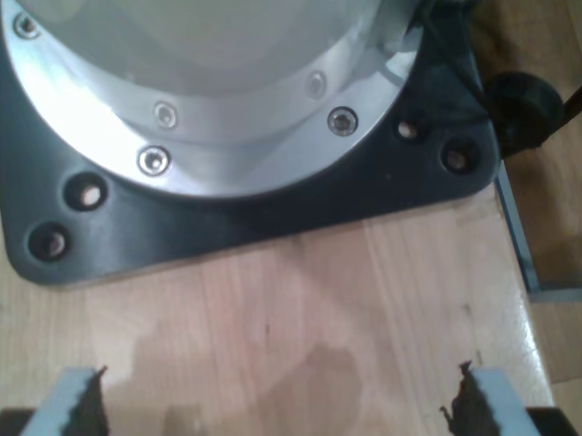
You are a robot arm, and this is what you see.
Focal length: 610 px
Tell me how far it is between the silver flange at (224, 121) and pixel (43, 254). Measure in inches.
Close to 3.6 in.
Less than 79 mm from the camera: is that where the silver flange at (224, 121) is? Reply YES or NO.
NO.
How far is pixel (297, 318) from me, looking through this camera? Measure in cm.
18.8 cm from the camera.
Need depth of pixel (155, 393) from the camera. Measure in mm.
It's roughly 184 mm from the lens.
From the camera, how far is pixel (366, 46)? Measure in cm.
It's roughly 11.8 cm from the lens.
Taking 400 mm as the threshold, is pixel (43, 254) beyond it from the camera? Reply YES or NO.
NO.
